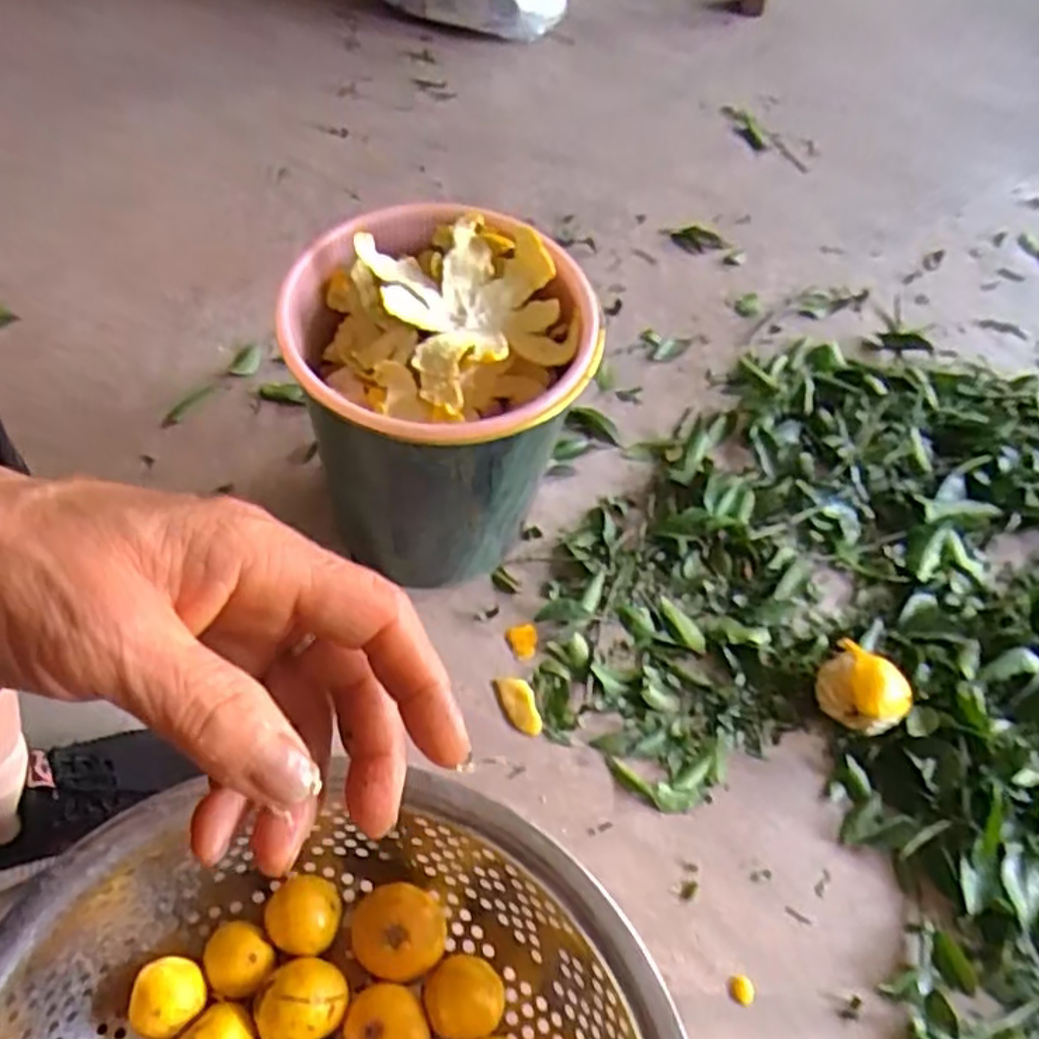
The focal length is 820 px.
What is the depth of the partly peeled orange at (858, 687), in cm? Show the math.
Opposite edges: (819, 668), (908, 715)
True size ≈ 8.4 cm
Size in pixels = √((908 − 819)² + (715 − 668)²) = 101 px
Distance from the camera = focal length × true size ÷ size in pixels = 820 × 8.4 ÷ 101 = 68.2 cm
